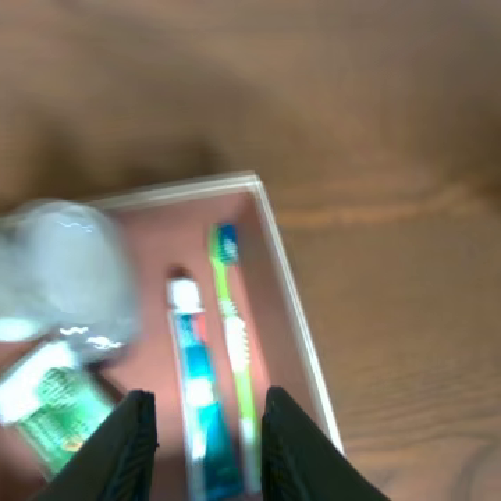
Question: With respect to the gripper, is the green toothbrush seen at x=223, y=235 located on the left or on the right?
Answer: Right

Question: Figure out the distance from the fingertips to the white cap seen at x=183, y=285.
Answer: ~8.9 inches

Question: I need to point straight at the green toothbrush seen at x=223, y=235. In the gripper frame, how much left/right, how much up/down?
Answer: Right 0.8 inches, down 2.5 inches

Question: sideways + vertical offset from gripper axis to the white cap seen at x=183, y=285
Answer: Left 0.4 inches, down 3.6 inches

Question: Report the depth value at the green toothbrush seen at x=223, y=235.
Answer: ~13.2 inches

